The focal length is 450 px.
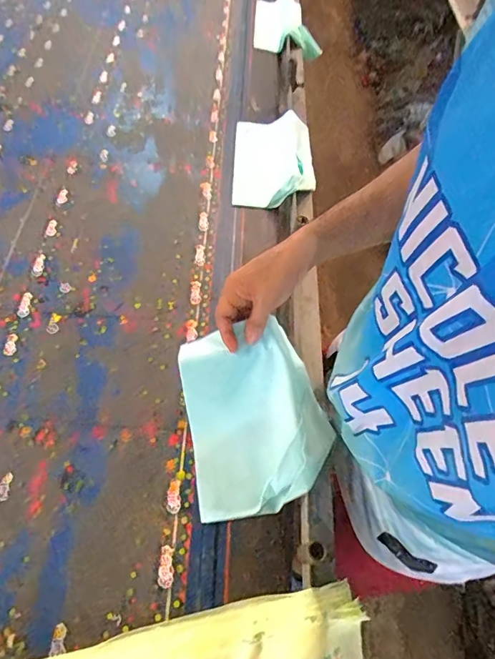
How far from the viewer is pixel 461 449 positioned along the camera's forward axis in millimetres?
292

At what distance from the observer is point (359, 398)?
424 mm

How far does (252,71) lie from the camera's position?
108.2 centimetres

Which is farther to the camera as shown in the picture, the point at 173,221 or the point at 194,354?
the point at 173,221

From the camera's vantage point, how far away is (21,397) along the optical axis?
602 millimetres

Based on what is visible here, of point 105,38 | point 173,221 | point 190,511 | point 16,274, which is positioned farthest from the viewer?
point 105,38

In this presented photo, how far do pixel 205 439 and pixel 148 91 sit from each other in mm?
816

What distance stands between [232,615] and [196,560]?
0.225 feet

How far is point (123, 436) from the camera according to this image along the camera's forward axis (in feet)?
1.89

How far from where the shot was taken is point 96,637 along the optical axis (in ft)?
1.53

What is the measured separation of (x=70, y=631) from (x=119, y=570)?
0.230 ft

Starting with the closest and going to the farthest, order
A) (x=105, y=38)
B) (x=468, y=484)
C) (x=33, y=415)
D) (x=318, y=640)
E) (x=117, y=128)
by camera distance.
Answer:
(x=468, y=484) → (x=318, y=640) → (x=33, y=415) → (x=117, y=128) → (x=105, y=38)

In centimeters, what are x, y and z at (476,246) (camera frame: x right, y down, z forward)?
(13.3, -4.8, 26.1)

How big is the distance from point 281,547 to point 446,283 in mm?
382

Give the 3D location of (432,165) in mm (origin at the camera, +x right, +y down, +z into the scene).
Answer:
(122, -109, 296)

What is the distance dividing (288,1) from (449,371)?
1.35m

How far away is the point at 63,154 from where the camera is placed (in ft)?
2.84

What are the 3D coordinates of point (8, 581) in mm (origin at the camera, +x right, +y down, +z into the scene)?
(-261, 275, 489)

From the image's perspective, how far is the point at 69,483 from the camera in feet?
1.79

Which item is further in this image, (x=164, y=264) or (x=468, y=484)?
(x=164, y=264)

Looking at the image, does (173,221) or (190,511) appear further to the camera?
(173,221)

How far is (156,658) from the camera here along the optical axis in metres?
0.45

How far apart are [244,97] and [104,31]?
18.14 inches
